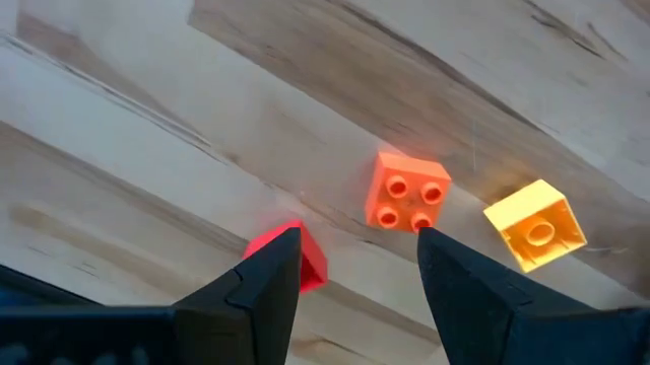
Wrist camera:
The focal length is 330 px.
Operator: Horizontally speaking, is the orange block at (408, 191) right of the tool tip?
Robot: Yep
